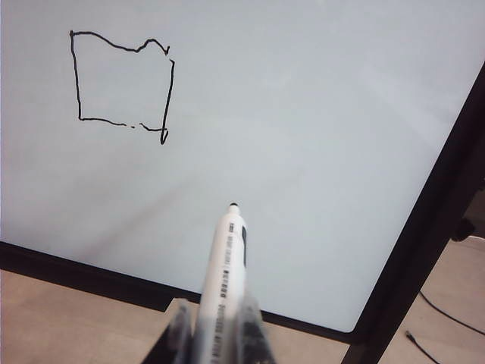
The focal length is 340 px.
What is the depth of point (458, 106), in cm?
27.6
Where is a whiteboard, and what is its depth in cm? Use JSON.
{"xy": [303, 113], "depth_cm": 29.7}
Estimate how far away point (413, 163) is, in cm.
30.2
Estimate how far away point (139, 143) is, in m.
0.335
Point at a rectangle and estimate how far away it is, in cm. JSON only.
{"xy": [120, 84], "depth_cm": 31.2}
